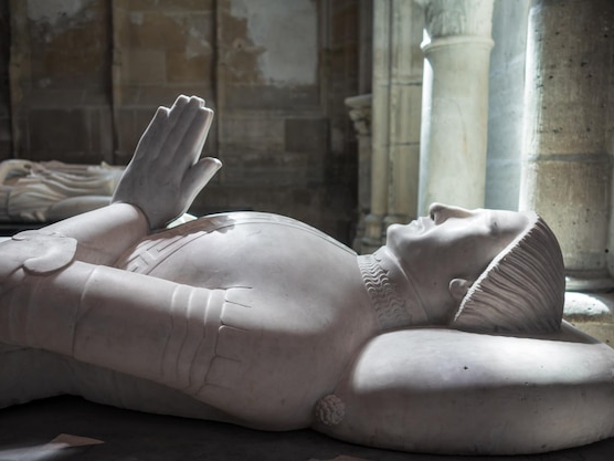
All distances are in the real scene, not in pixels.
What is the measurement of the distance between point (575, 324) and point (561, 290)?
92 centimetres

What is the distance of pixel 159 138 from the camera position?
189 cm

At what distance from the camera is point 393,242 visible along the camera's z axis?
1770mm

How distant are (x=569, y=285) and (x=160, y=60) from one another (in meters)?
6.74

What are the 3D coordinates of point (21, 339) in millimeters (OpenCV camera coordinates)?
(-734, 281, 1393)

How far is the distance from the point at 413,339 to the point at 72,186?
3.69 m

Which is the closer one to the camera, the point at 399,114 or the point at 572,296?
the point at 572,296

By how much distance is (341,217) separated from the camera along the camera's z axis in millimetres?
7558

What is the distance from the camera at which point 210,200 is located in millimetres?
7667

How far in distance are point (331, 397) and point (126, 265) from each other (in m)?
0.76

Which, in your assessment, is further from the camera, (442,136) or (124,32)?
(124,32)

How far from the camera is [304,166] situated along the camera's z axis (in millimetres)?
7703

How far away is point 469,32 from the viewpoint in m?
3.37

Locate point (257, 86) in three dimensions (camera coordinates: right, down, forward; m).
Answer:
(-0.70, -2.05, 7.72)

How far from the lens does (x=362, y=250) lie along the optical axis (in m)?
5.67

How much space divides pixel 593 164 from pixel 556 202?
237 millimetres

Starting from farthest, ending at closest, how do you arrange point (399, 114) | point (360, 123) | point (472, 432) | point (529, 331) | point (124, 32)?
1. point (124, 32)
2. point (360, 123)
3. point (399, 114)
4. point (529, 331)
5. point (472, 432)

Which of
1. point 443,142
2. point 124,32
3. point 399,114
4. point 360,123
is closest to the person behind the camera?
point 443,142

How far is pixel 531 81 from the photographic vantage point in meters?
2.63

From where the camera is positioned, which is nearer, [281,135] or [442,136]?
[442,136]

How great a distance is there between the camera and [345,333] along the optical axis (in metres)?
1.56

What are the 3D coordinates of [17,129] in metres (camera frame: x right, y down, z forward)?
(-4.07, -1.41, 7.61)

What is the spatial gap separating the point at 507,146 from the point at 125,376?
2.89 metres
